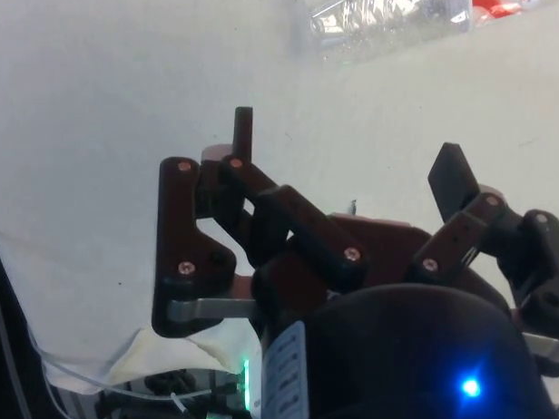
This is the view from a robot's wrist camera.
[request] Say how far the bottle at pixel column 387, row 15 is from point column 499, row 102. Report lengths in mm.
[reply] 137mm
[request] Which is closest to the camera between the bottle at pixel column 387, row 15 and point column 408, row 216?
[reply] The bottle at pixel column 387, row 15
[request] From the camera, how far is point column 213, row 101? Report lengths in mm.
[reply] 478mm
